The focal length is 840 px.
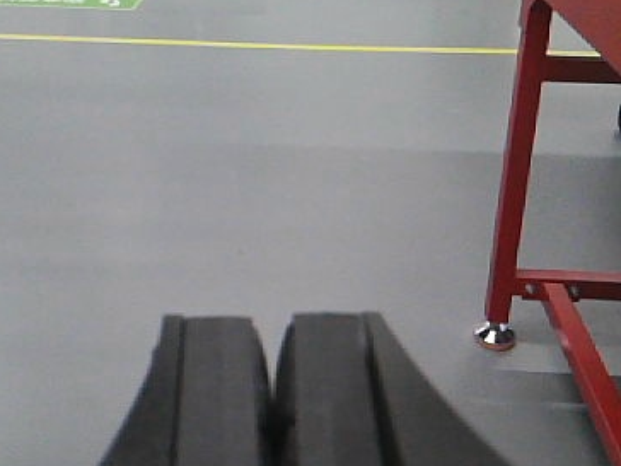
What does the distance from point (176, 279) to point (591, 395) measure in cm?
88.6

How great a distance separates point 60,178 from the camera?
2257 millimetres

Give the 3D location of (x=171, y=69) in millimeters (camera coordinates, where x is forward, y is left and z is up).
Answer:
(3066, 516, 606)

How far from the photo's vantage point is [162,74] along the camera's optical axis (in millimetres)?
3026

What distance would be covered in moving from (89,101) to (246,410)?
2801mm

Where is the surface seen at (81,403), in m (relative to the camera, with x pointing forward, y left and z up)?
(1.501, 0.402, -0.297)

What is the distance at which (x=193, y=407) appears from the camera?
101 mm

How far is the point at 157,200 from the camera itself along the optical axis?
216.1cm

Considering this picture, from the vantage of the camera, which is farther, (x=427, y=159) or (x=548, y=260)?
(x=427, y=159)

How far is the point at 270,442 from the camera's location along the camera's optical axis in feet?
0.329

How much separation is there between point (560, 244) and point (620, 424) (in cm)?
79.3

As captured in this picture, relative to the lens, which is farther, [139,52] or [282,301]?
[139,52]

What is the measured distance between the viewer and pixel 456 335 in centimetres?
171.9

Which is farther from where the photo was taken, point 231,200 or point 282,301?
point 231,200

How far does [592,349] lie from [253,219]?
91.3 cm

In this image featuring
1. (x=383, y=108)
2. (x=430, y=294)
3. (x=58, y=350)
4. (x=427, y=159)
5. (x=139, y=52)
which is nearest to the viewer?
(x=58, y=350)

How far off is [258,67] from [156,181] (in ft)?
3.317

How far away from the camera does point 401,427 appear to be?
9.7cm

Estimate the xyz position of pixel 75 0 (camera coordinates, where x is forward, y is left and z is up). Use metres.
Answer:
(3.906, 1.122, 1.108)

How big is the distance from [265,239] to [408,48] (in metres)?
1.650

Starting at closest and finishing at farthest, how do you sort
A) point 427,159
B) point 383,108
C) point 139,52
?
1. point 427,159
2. point 383,108
3. point 139,52

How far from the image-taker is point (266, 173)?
232.4 cm

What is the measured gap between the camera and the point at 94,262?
6.235 feet
